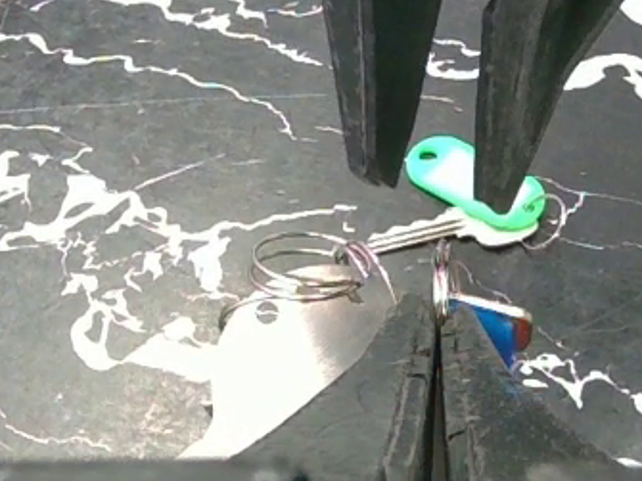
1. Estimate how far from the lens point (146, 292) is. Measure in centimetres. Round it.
About 26 cm from the camera.
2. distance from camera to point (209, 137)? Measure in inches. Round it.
11 in.
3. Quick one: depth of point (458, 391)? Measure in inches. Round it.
Depth: 4 in.
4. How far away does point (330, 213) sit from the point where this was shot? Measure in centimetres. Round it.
Depth: 26 cm.
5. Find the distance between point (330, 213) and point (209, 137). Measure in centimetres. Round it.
Around 5 cm, point to point.
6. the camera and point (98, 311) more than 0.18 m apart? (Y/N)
Y.
